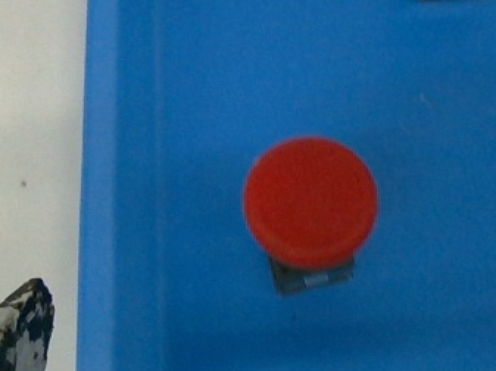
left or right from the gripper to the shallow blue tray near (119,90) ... Left
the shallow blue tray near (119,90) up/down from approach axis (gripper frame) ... Down 24 mm
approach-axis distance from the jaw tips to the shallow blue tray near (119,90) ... 146 mm
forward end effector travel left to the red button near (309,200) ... 65 mm
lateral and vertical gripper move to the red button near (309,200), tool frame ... Right 9 mm / down 23 mm
